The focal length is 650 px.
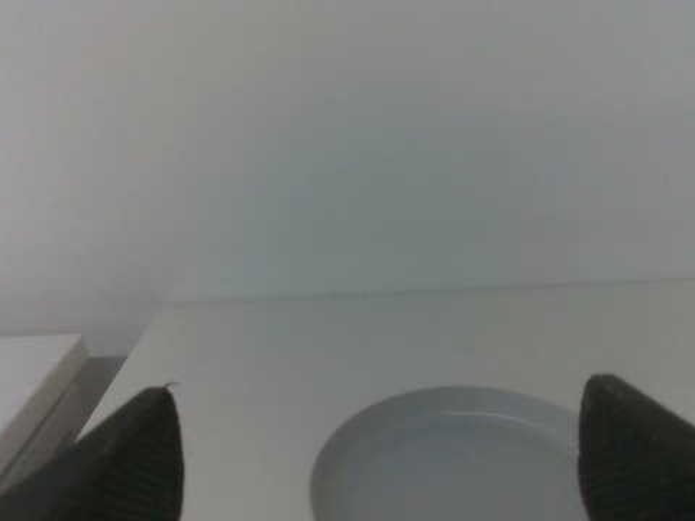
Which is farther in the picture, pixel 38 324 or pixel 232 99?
pixel 38 324

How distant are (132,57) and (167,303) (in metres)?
0.239

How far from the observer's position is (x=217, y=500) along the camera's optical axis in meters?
0.400

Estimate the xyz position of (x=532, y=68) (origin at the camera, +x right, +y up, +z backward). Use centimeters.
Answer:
(16.1, 16.8, -57.3)

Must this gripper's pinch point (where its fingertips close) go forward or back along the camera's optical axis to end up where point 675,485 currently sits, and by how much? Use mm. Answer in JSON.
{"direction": "back", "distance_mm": 32}

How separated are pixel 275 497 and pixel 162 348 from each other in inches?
9.36

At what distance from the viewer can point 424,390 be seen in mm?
450

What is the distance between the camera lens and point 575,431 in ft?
1.377

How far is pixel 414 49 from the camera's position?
1.862ft

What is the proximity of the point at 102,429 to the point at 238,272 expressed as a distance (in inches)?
21.93

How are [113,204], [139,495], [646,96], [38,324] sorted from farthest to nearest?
1. [38,324]
2. [113,204]
3. [646,96]
4. [139,495]

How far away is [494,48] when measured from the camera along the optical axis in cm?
56.6

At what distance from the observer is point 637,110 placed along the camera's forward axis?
587 millimetres

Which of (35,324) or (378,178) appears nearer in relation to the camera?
(378,178)

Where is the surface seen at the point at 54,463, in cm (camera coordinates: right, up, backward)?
(-4.0, -2.8, -9.2)

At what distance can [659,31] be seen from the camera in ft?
1.837

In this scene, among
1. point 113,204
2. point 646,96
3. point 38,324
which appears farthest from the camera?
point 38,324

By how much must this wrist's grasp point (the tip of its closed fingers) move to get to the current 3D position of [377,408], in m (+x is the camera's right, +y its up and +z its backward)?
(0.014, -0.069, -0.323)

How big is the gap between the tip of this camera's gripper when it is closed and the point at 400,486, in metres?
0.299

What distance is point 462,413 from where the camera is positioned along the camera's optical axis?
0.450 metres

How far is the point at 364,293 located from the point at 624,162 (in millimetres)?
275

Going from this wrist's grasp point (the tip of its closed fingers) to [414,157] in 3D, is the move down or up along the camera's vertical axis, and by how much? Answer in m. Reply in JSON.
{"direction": "up", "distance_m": 0.127}

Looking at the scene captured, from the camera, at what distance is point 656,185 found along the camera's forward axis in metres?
0.615

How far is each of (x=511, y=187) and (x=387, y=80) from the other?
154 mm

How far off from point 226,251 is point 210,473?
0.266 meters

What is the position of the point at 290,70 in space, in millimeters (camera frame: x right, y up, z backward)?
(-50, 167, -575)
